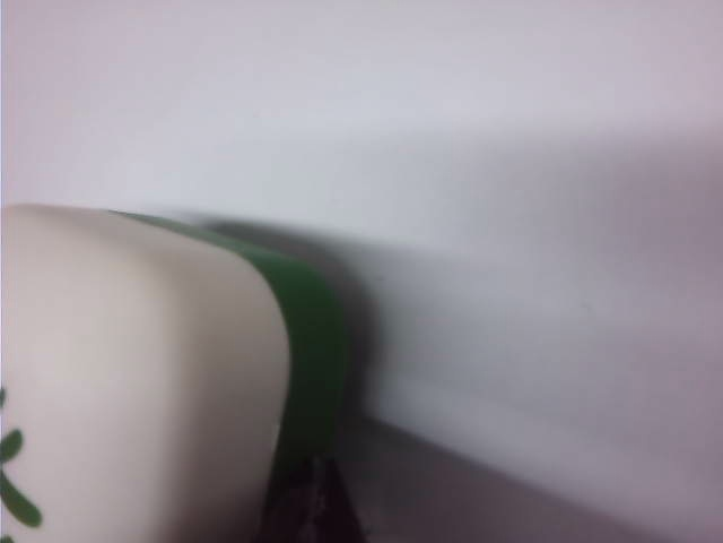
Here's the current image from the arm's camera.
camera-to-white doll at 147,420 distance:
Can't see any white doll
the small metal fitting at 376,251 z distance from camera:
Not in view
